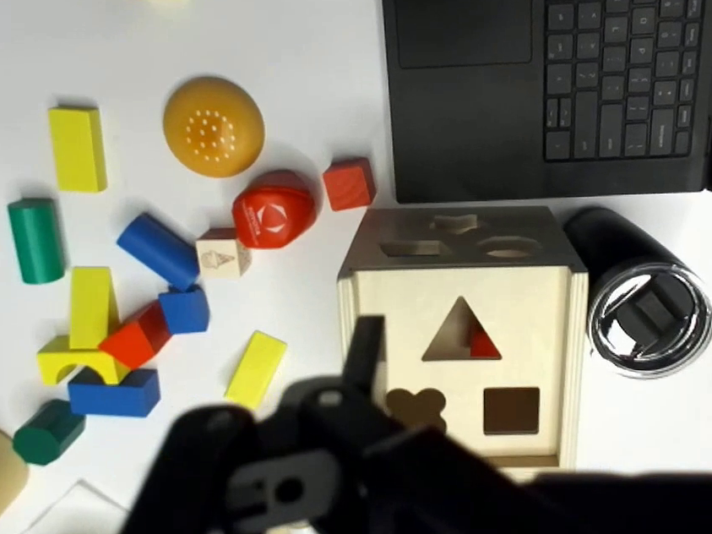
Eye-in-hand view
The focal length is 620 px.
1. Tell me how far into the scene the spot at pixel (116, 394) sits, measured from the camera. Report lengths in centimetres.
About 51.5cm from the camera.
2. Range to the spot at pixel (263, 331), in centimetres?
I'd say 51.2cm.
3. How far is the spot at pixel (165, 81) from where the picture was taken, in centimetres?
Around 45.4cm.
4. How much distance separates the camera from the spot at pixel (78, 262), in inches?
20.3in, roughly.
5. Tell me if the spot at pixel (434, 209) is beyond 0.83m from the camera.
No
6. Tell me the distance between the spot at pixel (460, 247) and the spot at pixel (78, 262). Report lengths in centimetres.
Roughly 31.2cm in a straight line.
